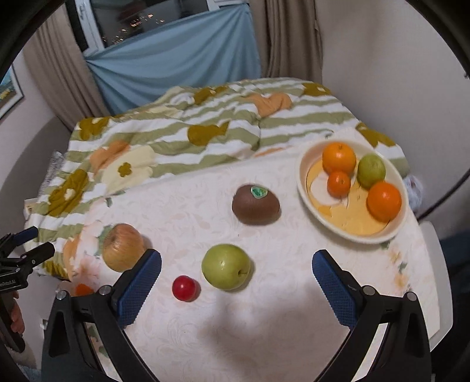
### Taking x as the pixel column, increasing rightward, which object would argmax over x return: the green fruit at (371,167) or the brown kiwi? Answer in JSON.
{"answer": "the green fruit"}

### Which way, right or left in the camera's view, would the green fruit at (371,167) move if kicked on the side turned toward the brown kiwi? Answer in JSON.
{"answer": "right"}

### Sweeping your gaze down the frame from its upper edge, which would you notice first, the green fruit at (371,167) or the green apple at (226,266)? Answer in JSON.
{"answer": "the green fruit"}

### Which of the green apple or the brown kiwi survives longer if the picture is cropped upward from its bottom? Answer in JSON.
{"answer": "the brown kiwi"}

